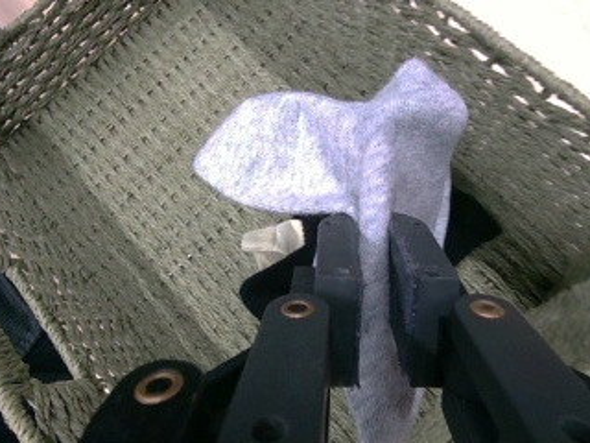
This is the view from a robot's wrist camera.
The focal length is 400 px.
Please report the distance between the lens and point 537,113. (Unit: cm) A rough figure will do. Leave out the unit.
17
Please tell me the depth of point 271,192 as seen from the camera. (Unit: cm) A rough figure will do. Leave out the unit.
13
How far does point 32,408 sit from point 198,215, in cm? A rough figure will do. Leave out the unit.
15
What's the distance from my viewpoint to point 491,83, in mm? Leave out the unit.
181
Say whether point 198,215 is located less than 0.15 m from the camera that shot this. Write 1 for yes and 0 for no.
0
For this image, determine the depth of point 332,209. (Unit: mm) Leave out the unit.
122
